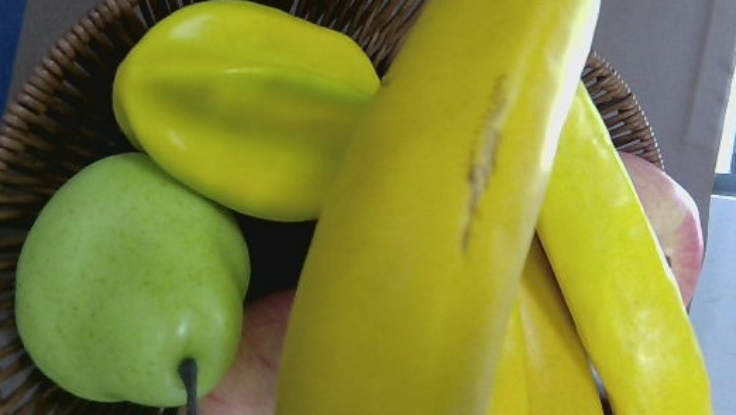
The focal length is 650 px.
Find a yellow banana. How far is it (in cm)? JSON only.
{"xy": [408, 288], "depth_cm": 11.3}
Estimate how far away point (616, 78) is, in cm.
30.6
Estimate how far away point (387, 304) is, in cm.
11.3
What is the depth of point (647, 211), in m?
0.270
